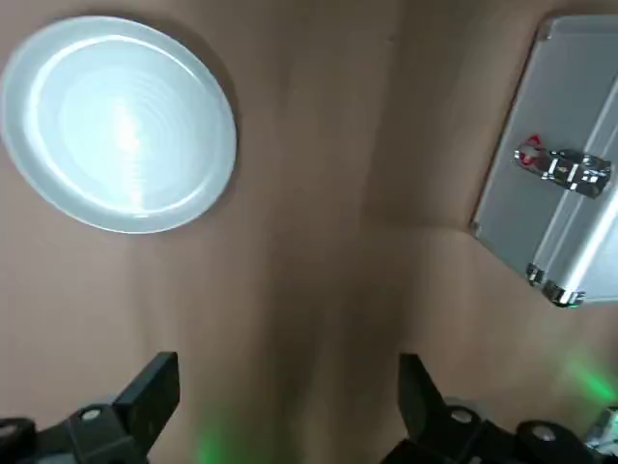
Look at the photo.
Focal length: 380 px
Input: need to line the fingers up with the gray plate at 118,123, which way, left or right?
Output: Left.
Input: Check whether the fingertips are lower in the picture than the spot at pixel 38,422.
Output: No.
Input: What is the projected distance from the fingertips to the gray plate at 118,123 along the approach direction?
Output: 18.6 centimeters.
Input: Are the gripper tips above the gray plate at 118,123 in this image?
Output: No.
